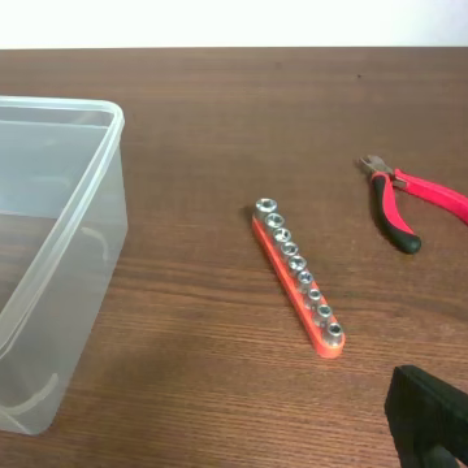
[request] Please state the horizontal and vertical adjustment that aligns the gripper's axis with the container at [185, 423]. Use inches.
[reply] right 0.1 inches / down 4.4 inches
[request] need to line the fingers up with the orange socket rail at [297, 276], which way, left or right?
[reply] right
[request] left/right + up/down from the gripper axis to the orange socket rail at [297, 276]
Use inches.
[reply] right 2.8 inches / down 2.5 inches
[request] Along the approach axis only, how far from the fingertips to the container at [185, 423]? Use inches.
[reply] 3.5 inches
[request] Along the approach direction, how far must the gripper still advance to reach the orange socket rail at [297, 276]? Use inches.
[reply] 6.3 inches
